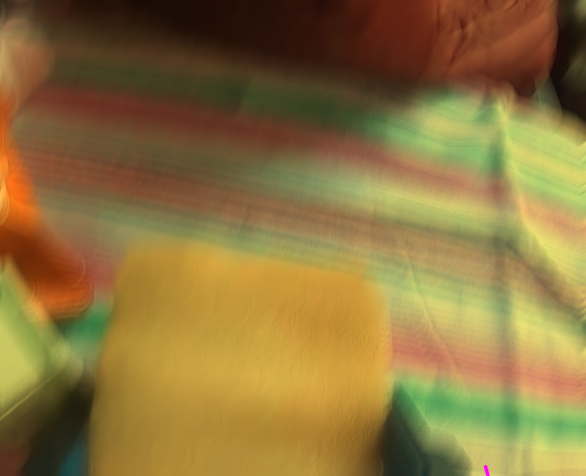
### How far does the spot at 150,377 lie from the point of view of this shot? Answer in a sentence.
The distance from the camera to the spot at 150,377 is 94mm.

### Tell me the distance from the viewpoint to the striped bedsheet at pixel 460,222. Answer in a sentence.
Along the camera's viewing axis, the striped bedsheet at pixel 460,222 is 202mm out.

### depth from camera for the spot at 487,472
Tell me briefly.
The spot at 487,472 sits 143mm from the camera.

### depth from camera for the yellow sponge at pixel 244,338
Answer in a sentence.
Seen from the camera, the yellow sponge at pixel 244,338 lies at a depth of 105mm.

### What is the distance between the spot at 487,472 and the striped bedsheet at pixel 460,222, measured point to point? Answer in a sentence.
As the crow flies, the spot at 487,472 to the striped bedsheet at pixel 460,222 is 113mm.

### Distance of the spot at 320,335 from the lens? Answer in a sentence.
In camera coordinates, the spot at 320,335 has a depth of 110mm.

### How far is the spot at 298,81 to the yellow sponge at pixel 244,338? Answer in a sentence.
Measured in 3D, the distance from the spot at 298,81 to the yellow sponge at pixel 244,338 is 171mm.

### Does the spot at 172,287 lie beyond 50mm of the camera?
yes

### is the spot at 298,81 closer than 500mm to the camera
yes

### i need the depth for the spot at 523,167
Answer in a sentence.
The range from the camera to the spot at 523,167 is 231mm.

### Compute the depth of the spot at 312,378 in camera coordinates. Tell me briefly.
The camera is separated from the spot at 312,378 by 102mm.

